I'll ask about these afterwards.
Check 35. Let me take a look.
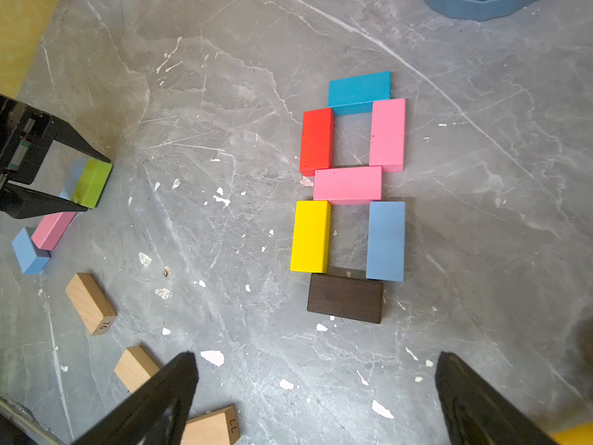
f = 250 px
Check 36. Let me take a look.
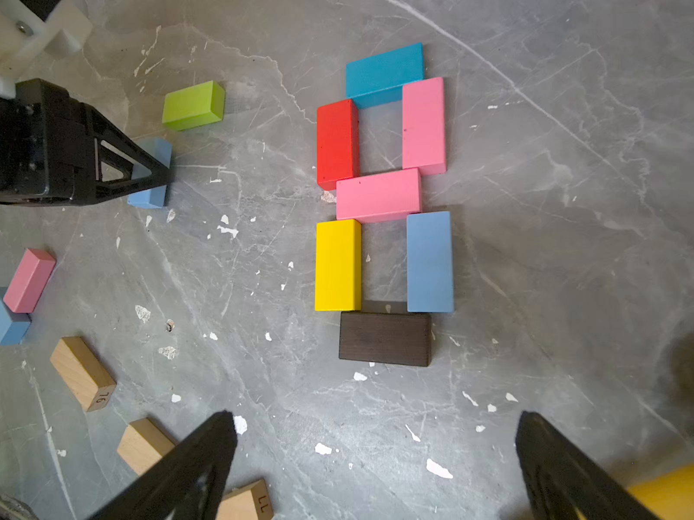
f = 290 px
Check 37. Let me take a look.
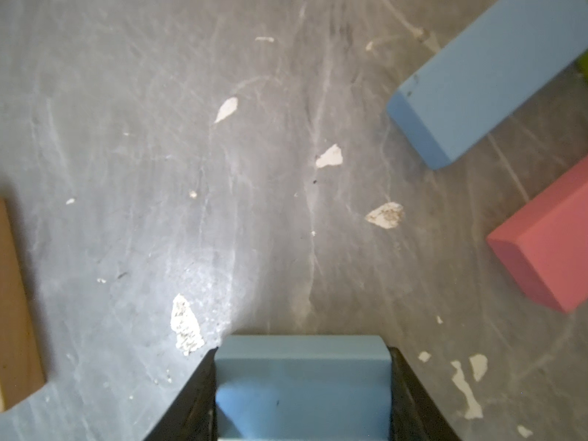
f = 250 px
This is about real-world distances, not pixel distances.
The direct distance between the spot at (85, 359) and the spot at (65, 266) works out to 4 centimeters.
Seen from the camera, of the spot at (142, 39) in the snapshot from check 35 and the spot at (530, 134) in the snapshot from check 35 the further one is the spot at (142, 39) in the snapshot from check 35.
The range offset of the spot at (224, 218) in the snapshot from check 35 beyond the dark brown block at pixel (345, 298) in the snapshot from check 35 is 8 centimeters.
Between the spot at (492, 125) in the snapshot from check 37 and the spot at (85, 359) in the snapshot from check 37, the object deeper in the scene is the spot at (85, 359) in the snapshot from check 37.
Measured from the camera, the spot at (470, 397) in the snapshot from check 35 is 7 centimeters away.
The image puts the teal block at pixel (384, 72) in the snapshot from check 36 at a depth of 22 centimeters.
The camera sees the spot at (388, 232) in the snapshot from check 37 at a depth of 9 centimeters.
